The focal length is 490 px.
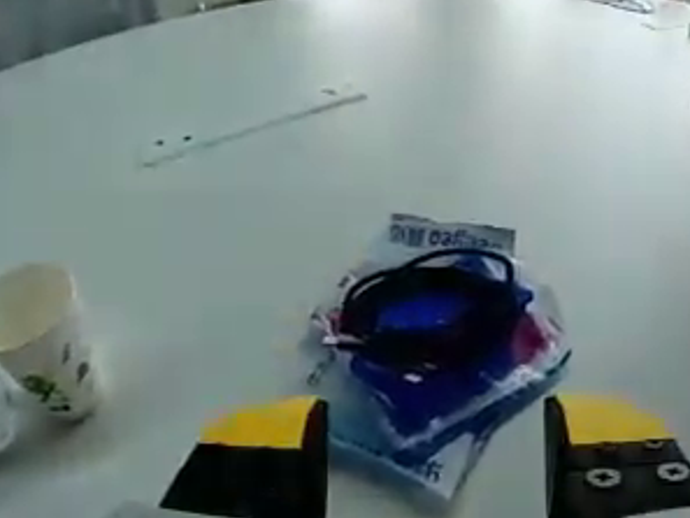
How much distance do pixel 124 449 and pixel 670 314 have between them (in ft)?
1.270

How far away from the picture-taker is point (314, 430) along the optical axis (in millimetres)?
104

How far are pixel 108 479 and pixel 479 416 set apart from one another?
0.222 metres

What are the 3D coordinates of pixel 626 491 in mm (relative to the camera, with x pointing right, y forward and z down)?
(45, 67, 42)

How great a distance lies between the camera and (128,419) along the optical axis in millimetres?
277

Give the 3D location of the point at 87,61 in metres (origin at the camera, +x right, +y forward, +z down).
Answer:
(-0.512, 0.788, -0.345)

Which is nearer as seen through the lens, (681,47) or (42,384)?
(42,384)

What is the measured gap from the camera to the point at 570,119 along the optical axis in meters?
0.552

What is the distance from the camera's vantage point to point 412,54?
0.733m

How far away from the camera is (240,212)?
1.412 ft

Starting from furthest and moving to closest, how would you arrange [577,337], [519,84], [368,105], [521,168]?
[519,84] → [368,105] → [521,168] → [577,337]

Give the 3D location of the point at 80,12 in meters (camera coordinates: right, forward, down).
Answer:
(-0.651, 0.918, -0.529)

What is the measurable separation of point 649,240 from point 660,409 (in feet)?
0.596

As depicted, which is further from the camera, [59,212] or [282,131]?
[282,131]

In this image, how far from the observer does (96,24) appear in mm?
951

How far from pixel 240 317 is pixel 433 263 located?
0.467 ft

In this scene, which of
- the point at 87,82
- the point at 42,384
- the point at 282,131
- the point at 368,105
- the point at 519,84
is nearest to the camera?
the point at 42,384

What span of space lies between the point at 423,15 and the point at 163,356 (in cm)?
89.7

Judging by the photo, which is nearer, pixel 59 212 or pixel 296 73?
pixel 59 212

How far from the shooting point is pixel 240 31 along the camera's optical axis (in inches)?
33.91

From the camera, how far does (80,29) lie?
36.64 inches

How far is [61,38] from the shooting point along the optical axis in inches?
35.90

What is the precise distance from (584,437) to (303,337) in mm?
252
